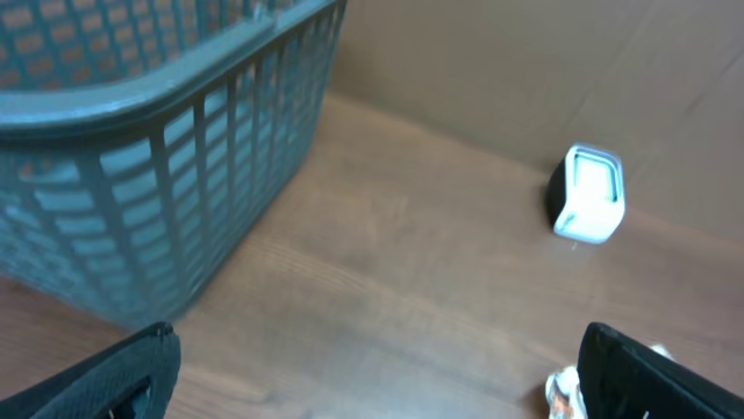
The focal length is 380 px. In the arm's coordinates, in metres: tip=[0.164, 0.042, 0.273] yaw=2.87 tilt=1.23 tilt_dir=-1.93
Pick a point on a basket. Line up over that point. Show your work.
Basket: pixel (141, 139)
Spot straight below the gripper: below the image
Error right in the image ≈ -0.110 m
Error up in the image ≈ 0.118 m
Image right, in the arm's axes = (cos(yaw), sin(yaw)) = (cos(2.87), sin(2.87)) = (-0.963, 0.268)
Image up, in the arm's axes = (-sin(yaw), cos(yaw)) = (-0.268, -0.963)
Move = error right × image right + error up × image up = -0.110 × (-0.963, 0.268) + 0.118 × (-0.268, -0.963) = (0.074, -0.143) m
New position = tip + move = (0.164, 0.042) + (0.074, -0.143) = (0.238, -0.101) m
Length of the move = √(0.074² + (-0.143)²) = 0.161 m
Already lined up (within 0.02 m)? 0.161 ≥ 0.02, so no
